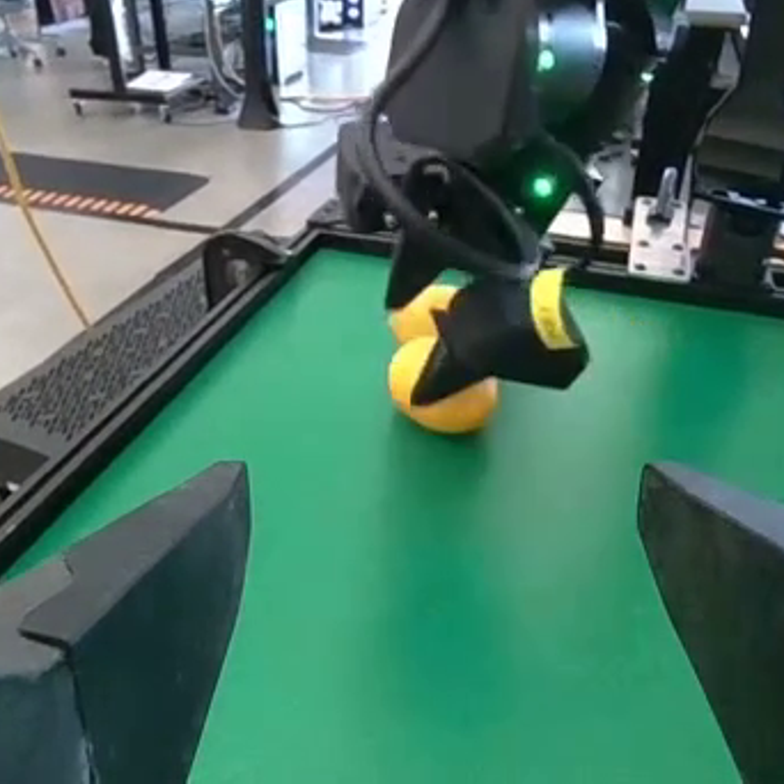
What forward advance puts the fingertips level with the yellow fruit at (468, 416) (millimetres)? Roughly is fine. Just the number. 323
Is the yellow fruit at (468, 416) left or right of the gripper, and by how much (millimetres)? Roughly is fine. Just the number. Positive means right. 43
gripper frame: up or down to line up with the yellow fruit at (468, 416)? down
